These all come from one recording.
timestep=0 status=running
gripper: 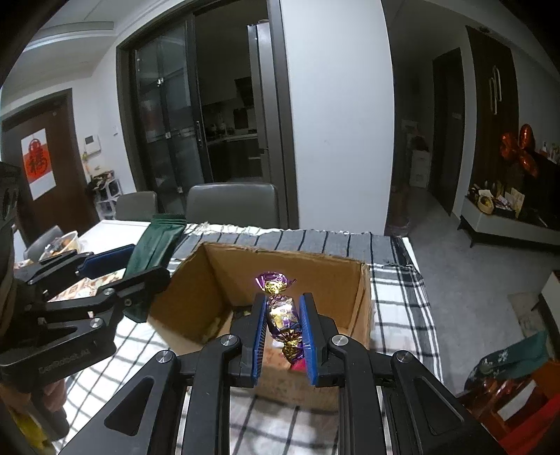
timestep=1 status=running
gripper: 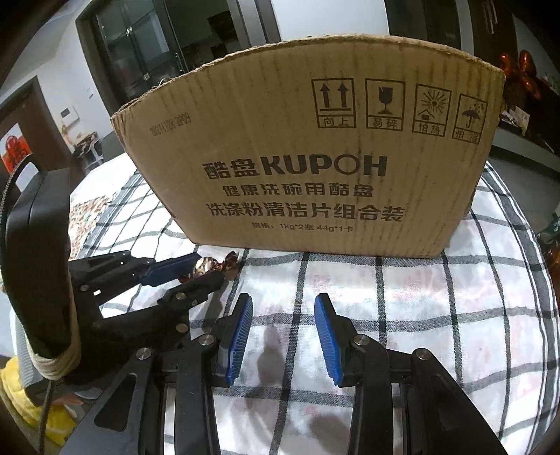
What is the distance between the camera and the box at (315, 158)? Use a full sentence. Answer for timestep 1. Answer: The range from the camera to the box at (315, 158) is 100 millimeters.
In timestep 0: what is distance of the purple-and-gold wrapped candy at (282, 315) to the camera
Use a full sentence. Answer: Measured from the camera, the purple-and-gold wrapped candy at (282, 315) is 109 millimeters away.
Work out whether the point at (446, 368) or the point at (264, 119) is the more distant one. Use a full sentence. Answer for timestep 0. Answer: Comparing the point at (446, 368) with the point at (264, 119), the object at greater depth is the point at (264, 119).
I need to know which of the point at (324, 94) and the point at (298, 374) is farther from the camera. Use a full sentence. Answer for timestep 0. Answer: When the point at (324, 94) and the point at (298, 374) are compared by camera distance, the farther is the point at (324, 94).
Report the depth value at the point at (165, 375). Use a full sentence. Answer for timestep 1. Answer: The image puts the point at (165, 375) at a depth of 65 millimeters.
